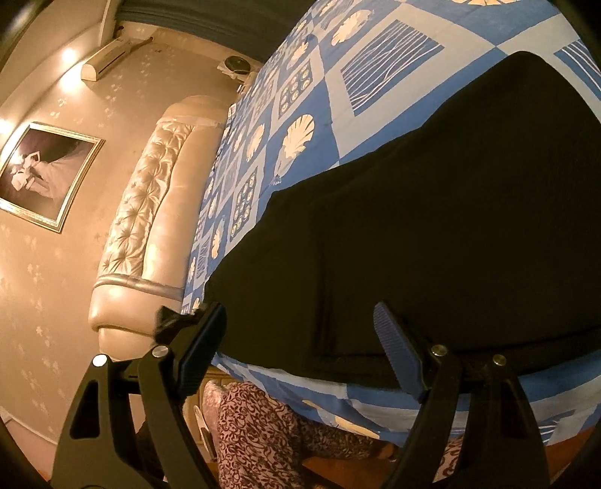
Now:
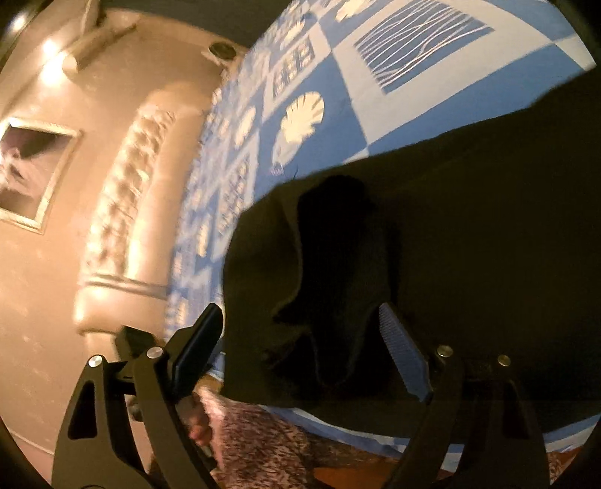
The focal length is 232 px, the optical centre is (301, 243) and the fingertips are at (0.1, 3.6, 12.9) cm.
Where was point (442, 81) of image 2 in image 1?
[396, 102]
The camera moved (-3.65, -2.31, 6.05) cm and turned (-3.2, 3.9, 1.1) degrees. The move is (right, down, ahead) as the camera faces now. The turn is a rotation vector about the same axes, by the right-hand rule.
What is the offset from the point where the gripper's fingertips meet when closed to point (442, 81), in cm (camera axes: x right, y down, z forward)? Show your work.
In image 1: (396, 102)
Lens distortion: too large to triangulate
Depth by eye ≈ 13.4 cm
Right of the camera ≈ 12.1 cm
Down from the camera ≈ -13.8 cm
From the fingertips = (right, down, depth) - fingertips = (12.1, -13.8, 13.4) - (0.1, 3.6, 12.9) = (12.0, -17.4, 0.5) cm
If I closed now, would that point be between the fingertips? no
